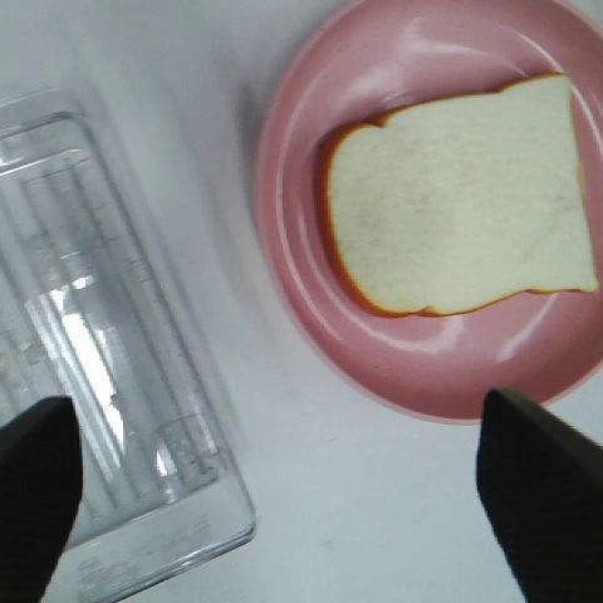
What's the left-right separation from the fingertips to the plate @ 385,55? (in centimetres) 5.5 centimetres to the right, more or less.
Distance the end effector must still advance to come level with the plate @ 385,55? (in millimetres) 216 millimetres along the approach axis.
